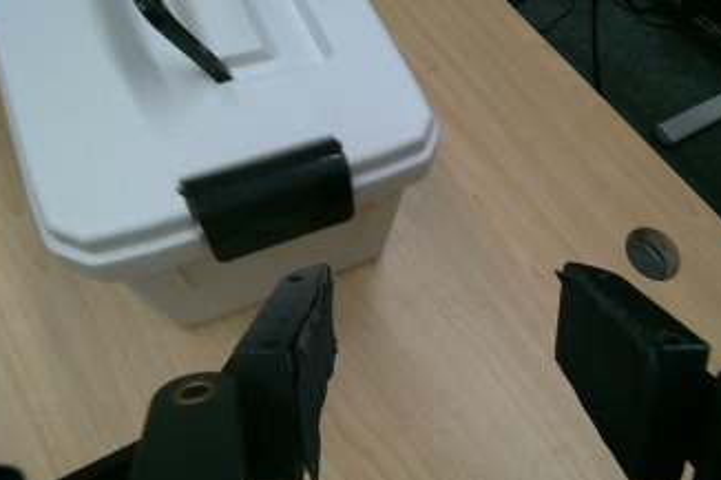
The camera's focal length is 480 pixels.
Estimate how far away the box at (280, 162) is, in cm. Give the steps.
Real span ≈ 17.2 cm
Edge pixels: (21, 162), (430, 162)
Apparent span = 430 - 21 = 409 px
Depth = focal length × real span / apparent span = 480 × 17.2 / 409 = 20.2 cm
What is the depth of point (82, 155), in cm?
19.6
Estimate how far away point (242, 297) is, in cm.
30.6
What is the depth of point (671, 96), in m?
1.398
